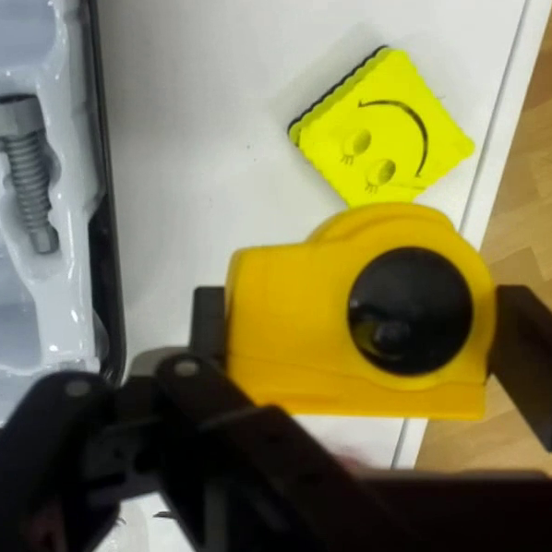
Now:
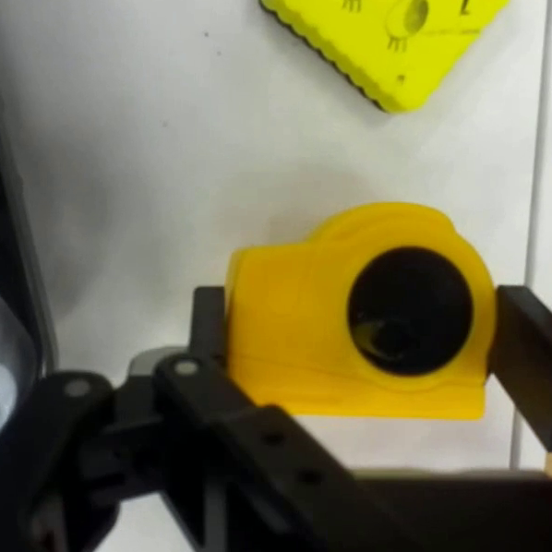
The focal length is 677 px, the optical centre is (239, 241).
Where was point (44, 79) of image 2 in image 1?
[134, 160]
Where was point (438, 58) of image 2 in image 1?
[395, 201]
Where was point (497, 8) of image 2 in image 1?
[438, 177]
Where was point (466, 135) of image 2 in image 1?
hidden
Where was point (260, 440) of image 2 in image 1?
on the gripper
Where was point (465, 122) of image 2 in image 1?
hidden
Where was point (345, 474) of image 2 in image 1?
on the gripper
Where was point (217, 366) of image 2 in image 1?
on the gripper
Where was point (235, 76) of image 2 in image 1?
[263, 176]
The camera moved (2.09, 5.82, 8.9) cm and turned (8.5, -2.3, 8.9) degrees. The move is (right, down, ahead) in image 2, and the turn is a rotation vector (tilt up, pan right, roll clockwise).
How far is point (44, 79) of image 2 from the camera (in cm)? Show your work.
Match in image 1: (134, 160)
Lens distortion: small
With the camera's turn undone = (134, 160) rotated by (-8.5, 2.3, -8.9) degrees = (159, 276)
Parallax in y = 276 - 79 = 197 px
Pixels from centre = 276 - 241 = 35 px
Depth = (focal length * move down - pixels from centre * move ahead) / parallax = (677 * 5.82 - 35 * 8.9) / 197 = (3940.14 - 311.5) / 197 = 3628.64 / 197 = 18.4 cm
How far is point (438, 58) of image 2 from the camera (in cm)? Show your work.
Match in image 1: (395, 201)
Lens distortion: small
With the camera's turn undone = (395, 201) rotated by (-8.5, 2.3, -8.9) degrees = (423, 275)
Parallax in y = 275 - 58 = 217 px
Pixels from centre = 275 - 241 = 34 px
Depth = (focal length * move down - pixels from centre * move ahead) / parallax = (677 * 5.82 - 34 * 8.9) / 217 = (3940.14 - 302.6) / 217 = 3637.54 / 217 = 16.8 cm
